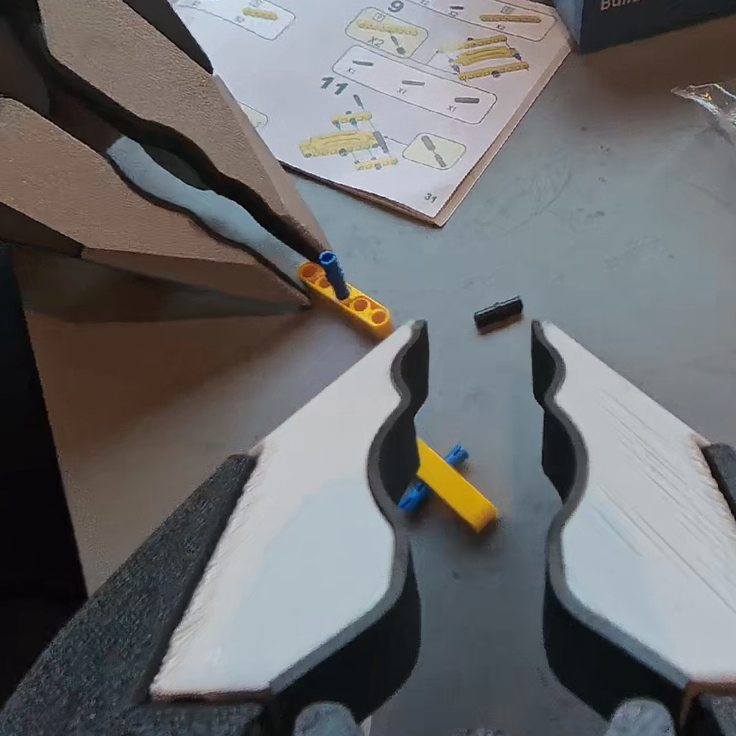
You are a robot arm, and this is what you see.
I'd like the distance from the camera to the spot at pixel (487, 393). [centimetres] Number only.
18.2
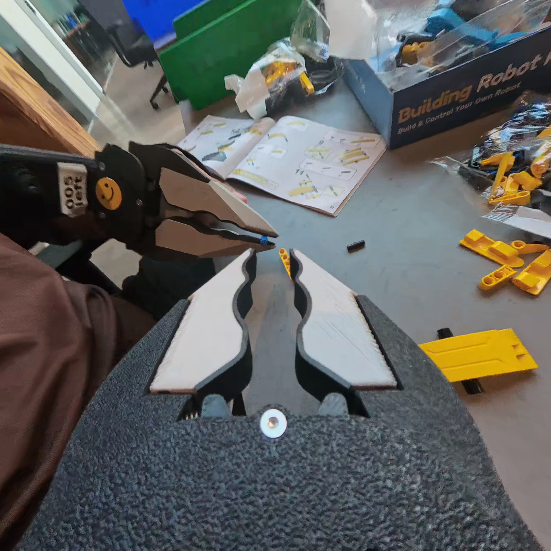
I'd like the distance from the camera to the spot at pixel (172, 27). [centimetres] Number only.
60.1
